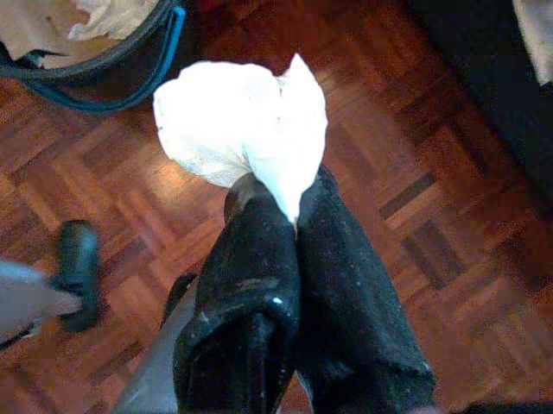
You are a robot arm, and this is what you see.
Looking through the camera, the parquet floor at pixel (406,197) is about 62 centimeters away.
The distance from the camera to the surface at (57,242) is 59 centimeters.
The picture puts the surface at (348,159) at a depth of 61 centimeters.
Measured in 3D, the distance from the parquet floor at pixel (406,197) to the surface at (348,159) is 13 centimeters.
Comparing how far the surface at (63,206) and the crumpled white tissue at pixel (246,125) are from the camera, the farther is the surface at (63,206).
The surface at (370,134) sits 61 centimeters from the camera.
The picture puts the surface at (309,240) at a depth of 6 centimeters.
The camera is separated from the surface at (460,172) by 62 centimeters.
